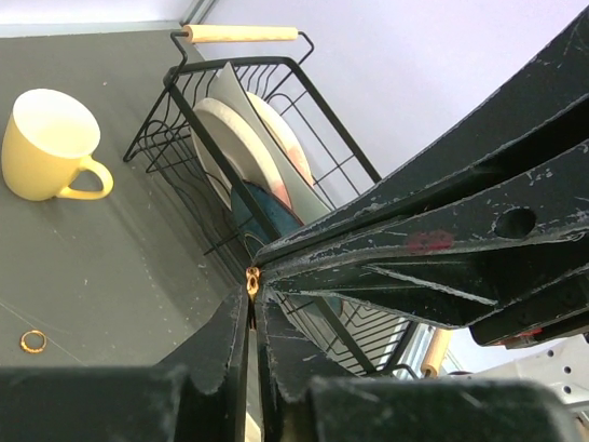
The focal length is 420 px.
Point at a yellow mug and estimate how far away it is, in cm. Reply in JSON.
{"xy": [53, 132], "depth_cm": 41.8}
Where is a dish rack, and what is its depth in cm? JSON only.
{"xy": [367, 338], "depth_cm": 72.9}
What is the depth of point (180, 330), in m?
0.508
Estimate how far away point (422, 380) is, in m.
0.034
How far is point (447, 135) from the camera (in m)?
0.122
